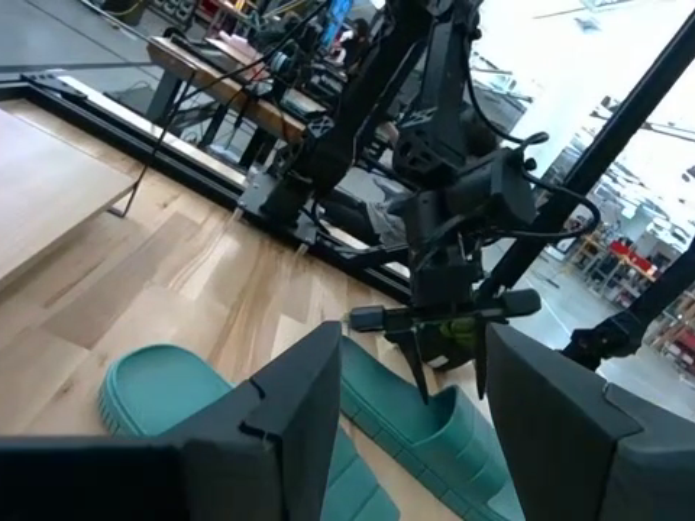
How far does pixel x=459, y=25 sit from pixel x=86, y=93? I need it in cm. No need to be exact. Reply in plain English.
Pixel x=459, y=25 lies at a distance from pixel x=86, y=93 of about 57 centimetres.

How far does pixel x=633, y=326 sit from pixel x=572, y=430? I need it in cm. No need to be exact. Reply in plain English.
Pixel x=633, y=326 lies at a distance from pixel x=572, y=430 of about 89 centimetres.

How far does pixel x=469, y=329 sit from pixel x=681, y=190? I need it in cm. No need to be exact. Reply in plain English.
Pixel x=469, y=329 lies at a distance from pixel x=681, y=190 of about 469 centimetres.

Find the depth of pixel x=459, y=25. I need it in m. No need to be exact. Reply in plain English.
Pixel x=459, y=25 sits 0.53 metres from the camera.

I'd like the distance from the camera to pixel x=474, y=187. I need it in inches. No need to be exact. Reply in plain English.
The z-distance from the camera to pixel x=474, y=187 is 18 inches.

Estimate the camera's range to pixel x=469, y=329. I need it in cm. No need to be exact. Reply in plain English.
From where the picture was taken, pixel x=469, y=329 is about 57 centimetres away.

